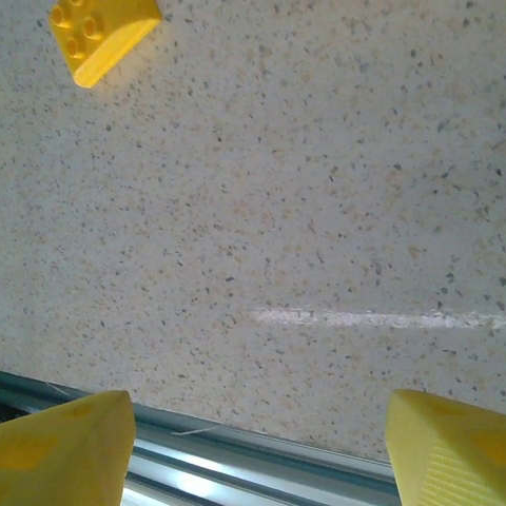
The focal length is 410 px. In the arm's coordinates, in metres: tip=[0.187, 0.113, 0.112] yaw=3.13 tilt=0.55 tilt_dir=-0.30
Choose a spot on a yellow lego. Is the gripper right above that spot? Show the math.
Yellow lego: at (97, 32)
Spot straight below the gripper: (379, 272)
Gap right in the image ≈ -0.129 m
Gap up in the image ≈ 0.105 m
Image right, in the arm's axes = (cos(yaw), sin(yaw)) = (cos(3.13), sin(3.13)) = (-1.000, 0.012)
Image up, in the arm's axes = (-sin(yaw), cos(yaw)) = (-0.012, -1.000)
Move = gap right × image right + gap up × image up = -0.129 × (-1.000, 0.012) + 0.105 × (-0.012, -1.000) = (0.128, -0.107) m
Goal = tip + move = (0.187, 0.113) + (0.128, -0.107) = (0.315, 0.006) m
Distance to move = √(0.128² + (-0.107)²) = 0.167 m
Lined up (within 0.02 m)? 0.167 ≥ 0.02, so no
